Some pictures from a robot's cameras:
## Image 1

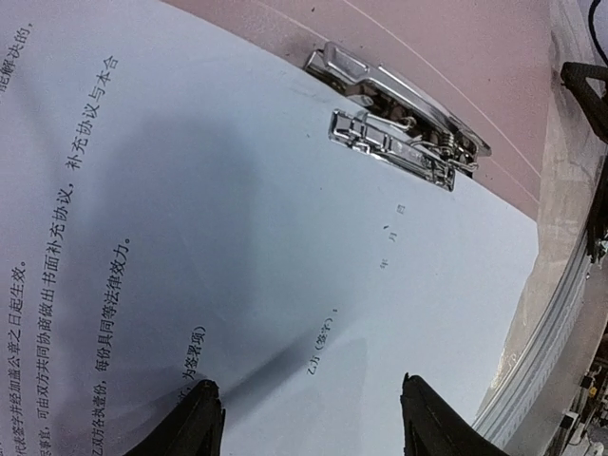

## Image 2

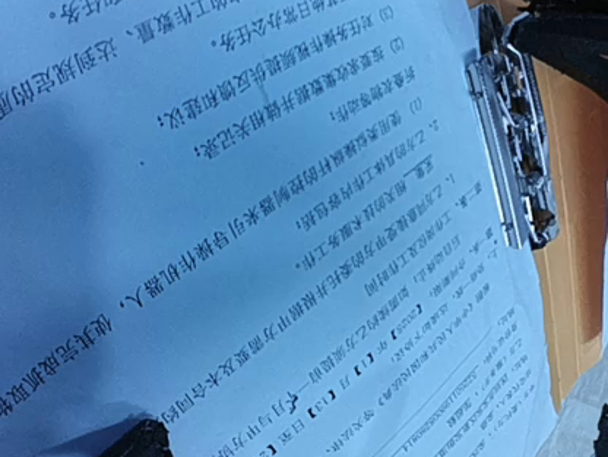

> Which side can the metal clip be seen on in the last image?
right
